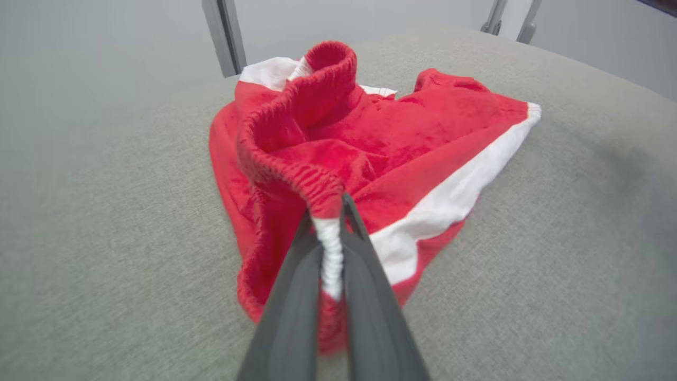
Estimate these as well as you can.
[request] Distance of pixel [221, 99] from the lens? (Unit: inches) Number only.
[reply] 11.1
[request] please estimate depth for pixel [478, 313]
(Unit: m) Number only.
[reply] 0.139
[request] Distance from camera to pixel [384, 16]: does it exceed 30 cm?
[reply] yes
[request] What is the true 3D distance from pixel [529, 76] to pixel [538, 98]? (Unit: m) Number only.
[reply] 0.061
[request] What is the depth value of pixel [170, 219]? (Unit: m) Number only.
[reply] 0.169
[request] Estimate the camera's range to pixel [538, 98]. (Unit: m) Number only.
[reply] 0.294
